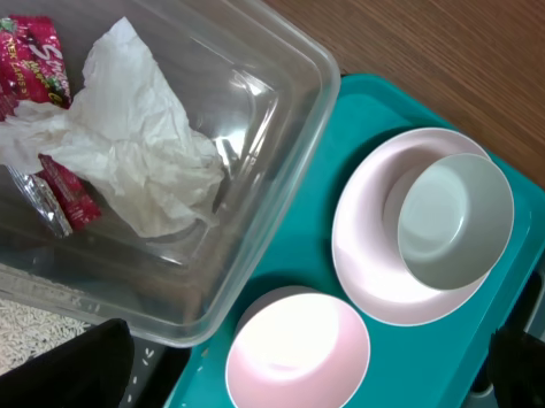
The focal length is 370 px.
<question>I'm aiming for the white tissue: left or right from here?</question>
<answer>left</answer>
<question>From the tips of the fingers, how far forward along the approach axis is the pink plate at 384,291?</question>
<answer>21.7 cm</answer>
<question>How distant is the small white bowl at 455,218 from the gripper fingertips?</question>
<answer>31.1 cm</answer>
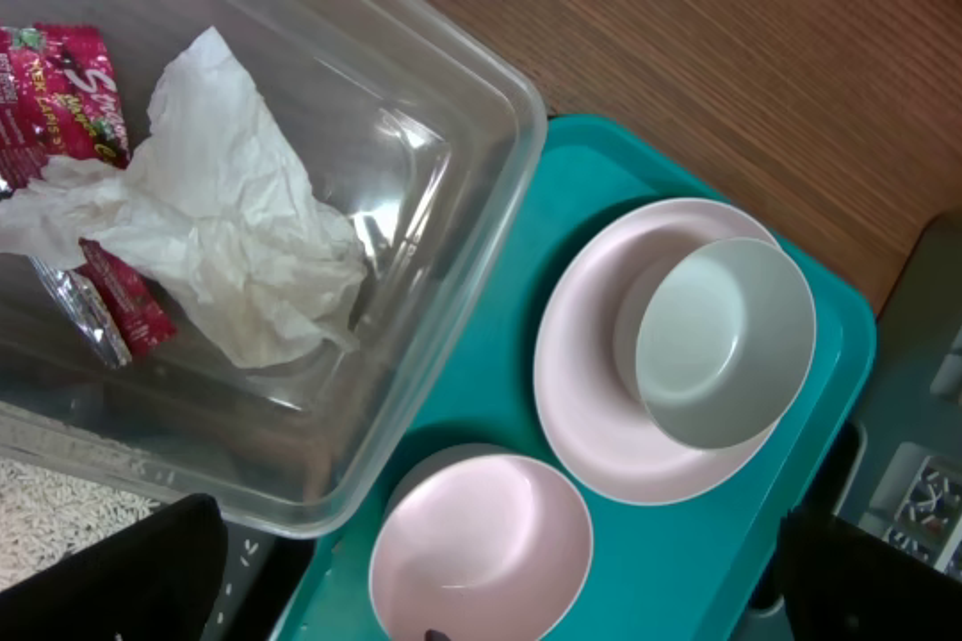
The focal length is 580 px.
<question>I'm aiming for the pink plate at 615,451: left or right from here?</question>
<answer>right</answer>
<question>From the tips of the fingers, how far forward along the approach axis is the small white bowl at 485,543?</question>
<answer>17.7 cm</answer>
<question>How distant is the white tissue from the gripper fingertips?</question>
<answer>20.6 cm</answer>
